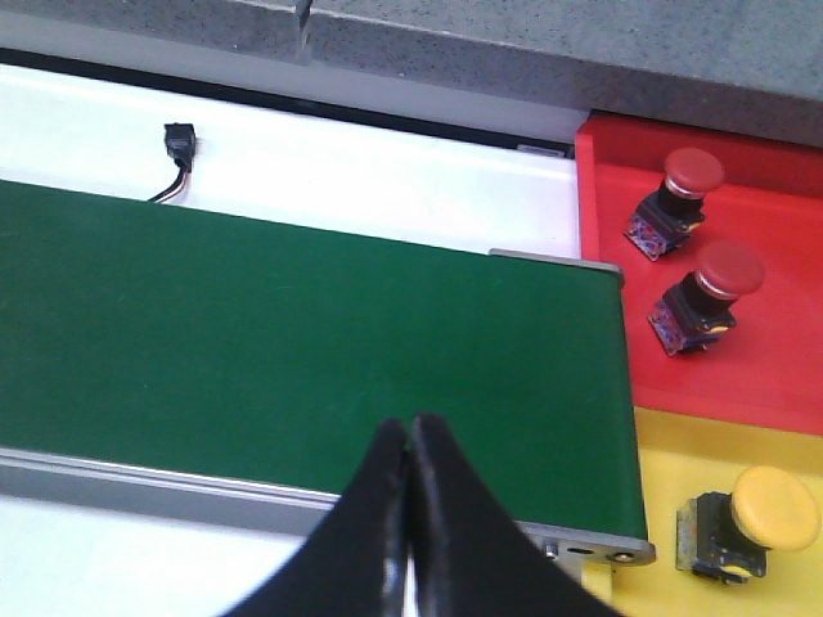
Q: My fingers vs the red tray near [759, 378]: how far apart, left to right? No need to be exact. Say it as you would aloud.
A: Right two hundred twenty millimetres.
Q: Would a 200 millimetres advance of the TCP along its approach vector fall short of the red button near [692, 167]?
A: Yes.
Q: lateral offset of the red button near [692, 167] from the gripper fingers? No need to be exact. Say it as you would aloud.
A: Right one hundred seventy-seven millimetres.
Q: the depth at the red tray near [759, 378]? No need to be exact. Say it as you would aloud.
A: Four hundred nine millimetres.
Q: Please report the distance between the lens and the yellow button near [776, 510]. No need to be exact. Say it as you would aloud.
A: Two hundred eighty millimetres.
Q: What left-right and up-down translation of the end effector aligns it with the yellow button near [776, 510], leaving depth alone? No need to be exact. Say it as you would aloud.
A: Right one hundred fifty-eight millimetres, down one hundred seventeen millimetres.
